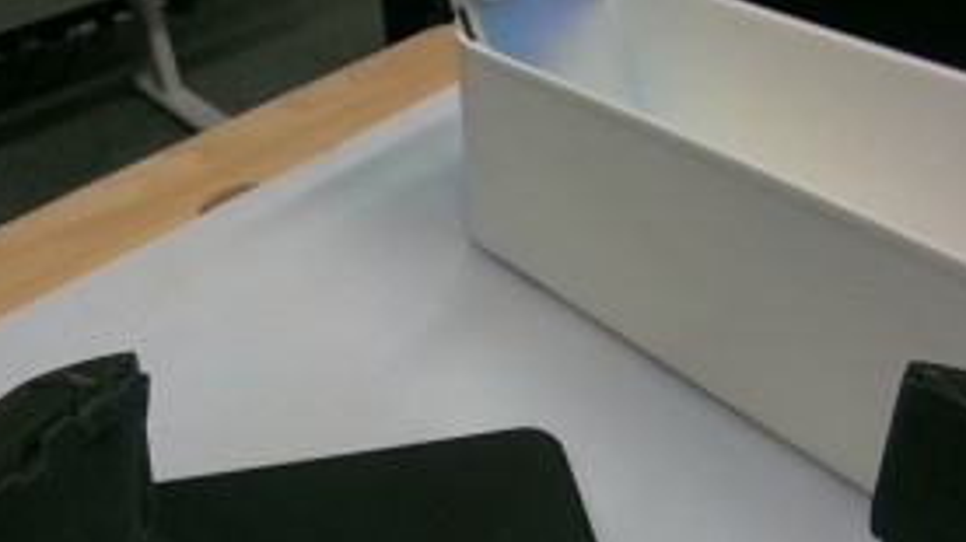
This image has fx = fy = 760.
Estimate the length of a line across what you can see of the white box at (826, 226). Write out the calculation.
Real size ~ 13.0 cm
Opposite edges: (765, 423), (883, 49)
Apparent size = sqrt((883 - 765)**2 + (423 - 49)**2) = 392 px
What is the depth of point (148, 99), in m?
1.759
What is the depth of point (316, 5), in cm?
213.7
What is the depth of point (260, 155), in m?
0.428
